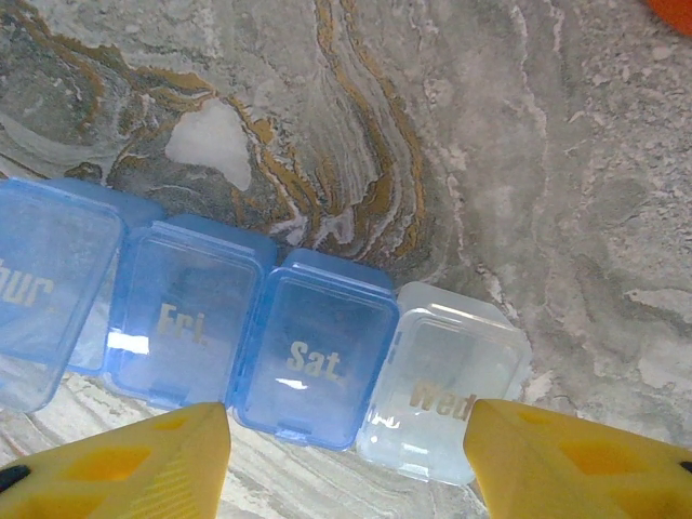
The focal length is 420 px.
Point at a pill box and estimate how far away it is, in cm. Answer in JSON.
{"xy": [457, 354], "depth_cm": 8.9}
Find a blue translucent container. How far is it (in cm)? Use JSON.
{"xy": [193, 270], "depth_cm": 8.5}
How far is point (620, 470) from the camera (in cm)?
6.7
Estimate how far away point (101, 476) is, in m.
0.07
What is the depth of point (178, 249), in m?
0.08
